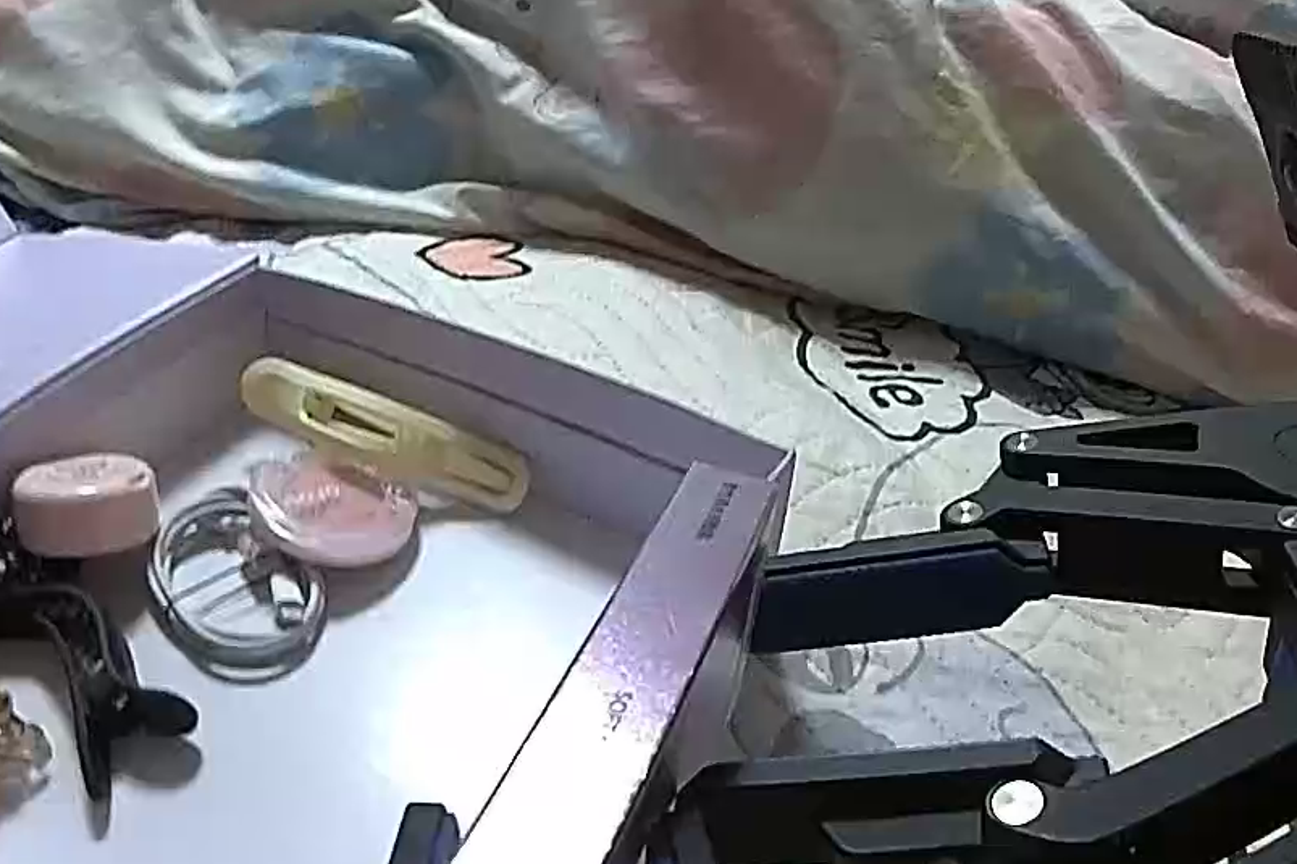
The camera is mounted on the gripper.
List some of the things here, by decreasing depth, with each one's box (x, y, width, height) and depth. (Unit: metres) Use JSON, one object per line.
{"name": "yellow hair clip", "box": [241, 357, 289, 157], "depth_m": 0.327}
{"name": "pink compact", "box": [247, 452, 171, 116], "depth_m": 0.307}
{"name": "pink compact", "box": [11, 452, 151, 107], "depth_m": 0.282}

